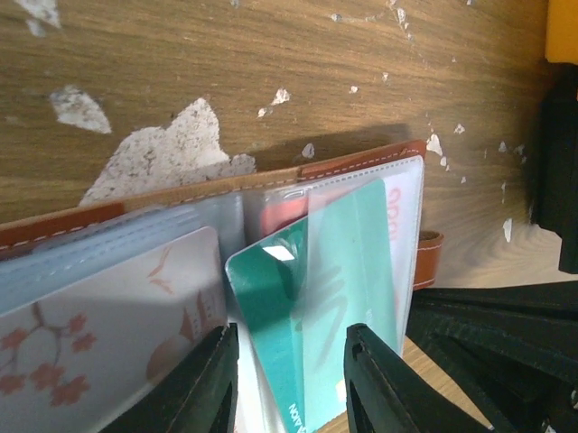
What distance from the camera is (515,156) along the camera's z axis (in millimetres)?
197

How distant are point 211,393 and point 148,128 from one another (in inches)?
2.28

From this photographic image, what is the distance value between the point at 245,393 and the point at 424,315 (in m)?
0.080

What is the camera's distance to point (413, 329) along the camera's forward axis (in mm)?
149

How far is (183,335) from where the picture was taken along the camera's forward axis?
0.082 metres

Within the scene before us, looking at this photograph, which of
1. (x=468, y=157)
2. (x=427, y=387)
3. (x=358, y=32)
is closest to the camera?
(x=427, y=387)

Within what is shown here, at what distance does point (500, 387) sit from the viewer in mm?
143

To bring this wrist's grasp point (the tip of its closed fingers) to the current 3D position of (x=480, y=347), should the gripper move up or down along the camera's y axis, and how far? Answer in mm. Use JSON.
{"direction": "down", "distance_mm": 21}

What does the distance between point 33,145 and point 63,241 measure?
1.8 cm

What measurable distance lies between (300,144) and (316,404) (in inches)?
3.34

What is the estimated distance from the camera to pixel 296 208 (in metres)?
0.091

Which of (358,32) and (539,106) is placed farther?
(539,106)

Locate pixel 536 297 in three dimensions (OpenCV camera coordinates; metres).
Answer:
(0.095, 0.029, 0.134)

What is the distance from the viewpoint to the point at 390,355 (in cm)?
7.2

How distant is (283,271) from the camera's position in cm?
9.4

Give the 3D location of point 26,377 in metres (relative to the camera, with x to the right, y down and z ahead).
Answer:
(-0.047, 0.028, 0.063)

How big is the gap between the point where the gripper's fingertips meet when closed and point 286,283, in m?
0.017

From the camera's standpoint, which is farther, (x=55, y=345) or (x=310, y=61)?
(x=310, y=61)

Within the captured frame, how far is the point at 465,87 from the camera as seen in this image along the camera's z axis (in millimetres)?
147

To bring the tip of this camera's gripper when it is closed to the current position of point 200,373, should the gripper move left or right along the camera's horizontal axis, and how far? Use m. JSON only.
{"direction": "left", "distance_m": 0.018}

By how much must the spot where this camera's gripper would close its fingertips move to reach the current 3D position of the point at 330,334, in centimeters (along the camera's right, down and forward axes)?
(1.3, 0.2, 1.6)

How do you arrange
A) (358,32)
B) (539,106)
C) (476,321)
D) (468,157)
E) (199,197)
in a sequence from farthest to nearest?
(539,106), (468,157), (476,321), (358,32), (199,197)

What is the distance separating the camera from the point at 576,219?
202 mm

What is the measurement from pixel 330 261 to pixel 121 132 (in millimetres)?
63

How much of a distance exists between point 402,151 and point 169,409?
0.094m

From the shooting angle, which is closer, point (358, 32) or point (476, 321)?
point (358, 32)

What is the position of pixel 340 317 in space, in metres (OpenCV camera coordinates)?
(0.017, 0.031, 0.111)
